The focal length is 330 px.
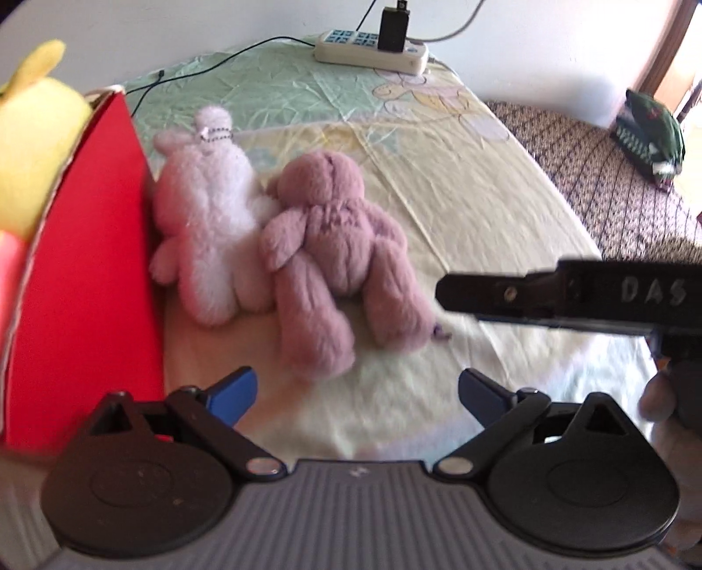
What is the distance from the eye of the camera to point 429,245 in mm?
244

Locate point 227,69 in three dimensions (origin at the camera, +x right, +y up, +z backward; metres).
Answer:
(-0.202, 0.331, -0.373)

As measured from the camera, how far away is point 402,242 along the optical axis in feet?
0.698

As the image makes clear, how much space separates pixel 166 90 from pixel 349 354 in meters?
0.461

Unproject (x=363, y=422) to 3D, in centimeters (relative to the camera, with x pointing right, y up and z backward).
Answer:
(0.0, -7.5, -17.7)

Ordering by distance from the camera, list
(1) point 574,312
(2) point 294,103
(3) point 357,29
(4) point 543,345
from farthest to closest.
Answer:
1. (3) point 357,29
2. (2) point 294,103
3. (4) point 543,345
4. (1) point 574,312

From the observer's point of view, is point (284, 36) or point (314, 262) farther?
point (284, 36)

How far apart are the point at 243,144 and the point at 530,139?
0.582 metres

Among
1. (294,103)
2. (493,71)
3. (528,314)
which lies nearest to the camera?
(528,314)

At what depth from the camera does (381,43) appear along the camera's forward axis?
35.4 centimetres

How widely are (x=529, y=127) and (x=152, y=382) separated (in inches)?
30.90

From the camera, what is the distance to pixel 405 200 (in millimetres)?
265

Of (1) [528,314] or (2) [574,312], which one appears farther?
(1) [528,314]

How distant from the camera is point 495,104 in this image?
24.82 inches

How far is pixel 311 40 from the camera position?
433 mm

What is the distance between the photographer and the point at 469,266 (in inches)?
9.41

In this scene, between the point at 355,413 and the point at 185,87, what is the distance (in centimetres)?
46.6

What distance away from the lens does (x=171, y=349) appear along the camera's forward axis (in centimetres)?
18.2

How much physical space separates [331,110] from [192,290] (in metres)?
0.257

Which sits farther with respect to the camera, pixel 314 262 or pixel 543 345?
pixel 543 345

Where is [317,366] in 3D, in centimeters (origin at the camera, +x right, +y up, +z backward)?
(-2.3, -3.8, -16.3)

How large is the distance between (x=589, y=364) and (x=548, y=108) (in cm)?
84.9

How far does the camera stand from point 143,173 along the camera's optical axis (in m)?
0.167
